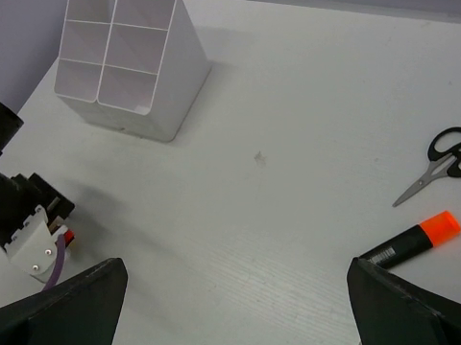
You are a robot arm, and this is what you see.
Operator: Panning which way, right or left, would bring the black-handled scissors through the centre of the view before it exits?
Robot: right
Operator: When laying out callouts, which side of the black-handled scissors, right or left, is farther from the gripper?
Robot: right
